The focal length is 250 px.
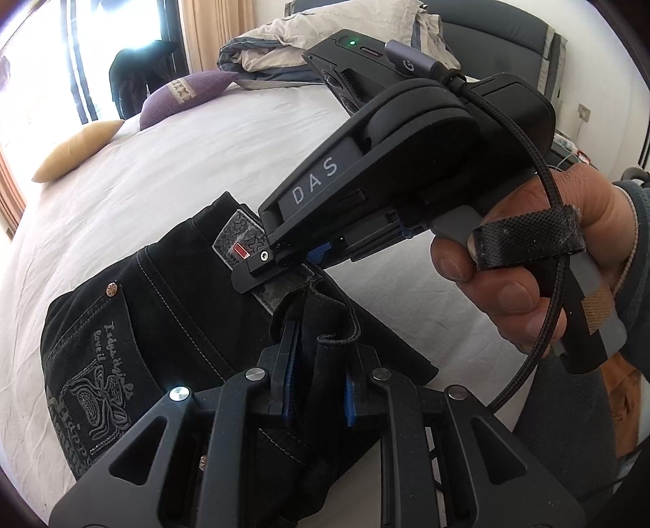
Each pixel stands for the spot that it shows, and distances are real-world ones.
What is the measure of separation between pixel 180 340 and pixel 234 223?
8.7 centimetres

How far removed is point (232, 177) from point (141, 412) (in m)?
0.291

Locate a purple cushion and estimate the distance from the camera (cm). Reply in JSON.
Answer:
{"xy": [187, 95], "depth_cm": 71.4}

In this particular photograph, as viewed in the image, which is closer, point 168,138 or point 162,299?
point 162,299

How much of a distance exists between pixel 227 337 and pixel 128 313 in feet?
0.258

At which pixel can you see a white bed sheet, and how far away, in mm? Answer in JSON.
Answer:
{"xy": [183, 162], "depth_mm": 362}

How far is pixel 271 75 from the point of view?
2.713ft

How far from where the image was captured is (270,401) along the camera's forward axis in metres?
0.067

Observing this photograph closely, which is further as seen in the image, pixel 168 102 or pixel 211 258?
pixel 168 102

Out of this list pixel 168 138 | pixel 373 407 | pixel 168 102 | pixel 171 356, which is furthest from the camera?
pixel 168 102

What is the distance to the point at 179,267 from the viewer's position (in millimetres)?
158

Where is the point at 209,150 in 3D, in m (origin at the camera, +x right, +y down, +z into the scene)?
(-0.197, -0.203, 0.384)

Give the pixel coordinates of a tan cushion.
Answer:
(77, 150)

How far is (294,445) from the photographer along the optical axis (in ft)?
0.334

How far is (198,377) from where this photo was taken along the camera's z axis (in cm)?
12.6

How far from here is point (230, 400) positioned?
6.2 cm

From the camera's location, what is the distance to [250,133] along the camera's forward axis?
422mm

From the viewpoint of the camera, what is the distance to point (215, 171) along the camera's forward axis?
12.70 inches

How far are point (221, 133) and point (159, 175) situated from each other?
17.3 centimetres

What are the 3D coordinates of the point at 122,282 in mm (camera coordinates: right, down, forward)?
(-150, 14, 148)
